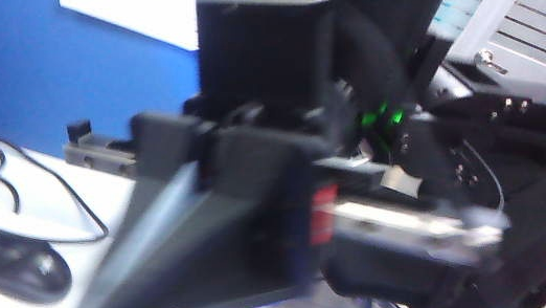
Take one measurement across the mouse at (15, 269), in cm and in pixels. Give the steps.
Actual size ≈ 5.9 cm
Edge pixels: (10, 296), (23, 238)
Size in pixels = √((23 − 10)² + (296 − 238)²) = 59 px
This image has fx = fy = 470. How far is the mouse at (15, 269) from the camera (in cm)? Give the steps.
Distance = focal length × actual size / size in pixels = 470 × 5.9 / 59 = 47.0 cm
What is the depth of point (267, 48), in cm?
16.3
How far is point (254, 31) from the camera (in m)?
0.162
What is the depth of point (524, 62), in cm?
192.8
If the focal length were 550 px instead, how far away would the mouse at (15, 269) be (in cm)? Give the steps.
Distance = focal length × actual size / size in pixels = 550 × 5.9 / 59 = 55.0 cm
